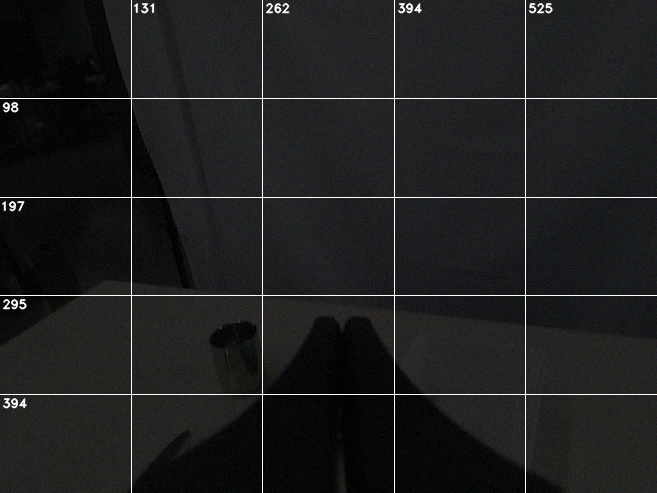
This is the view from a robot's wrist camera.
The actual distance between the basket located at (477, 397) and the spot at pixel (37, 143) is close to 5288 mm.
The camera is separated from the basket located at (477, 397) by 625 mm.
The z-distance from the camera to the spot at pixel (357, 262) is 1207 mm.
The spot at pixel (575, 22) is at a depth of 893 mm.
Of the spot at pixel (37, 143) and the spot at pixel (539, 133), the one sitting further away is the spot at pixel (37, 143).
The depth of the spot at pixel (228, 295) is 959 mm.
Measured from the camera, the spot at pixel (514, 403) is 604 mm away.
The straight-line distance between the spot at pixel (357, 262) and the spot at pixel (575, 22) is 652 mm.
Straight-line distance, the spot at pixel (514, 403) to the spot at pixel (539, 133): 572 mm.
